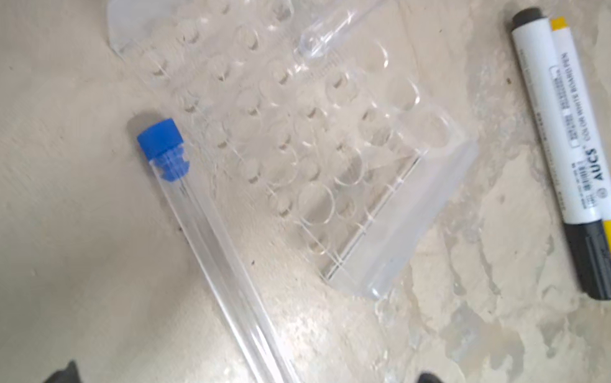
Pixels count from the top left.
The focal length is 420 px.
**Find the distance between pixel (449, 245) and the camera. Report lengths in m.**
0.216

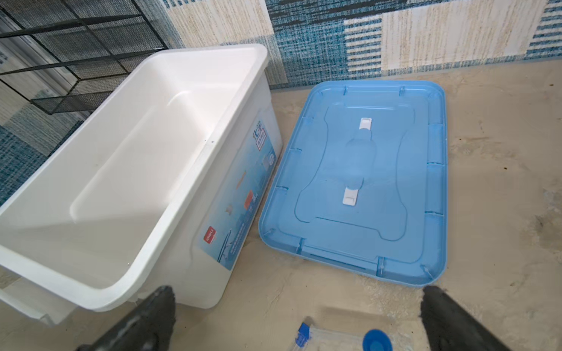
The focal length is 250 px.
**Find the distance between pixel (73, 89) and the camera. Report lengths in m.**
0.704

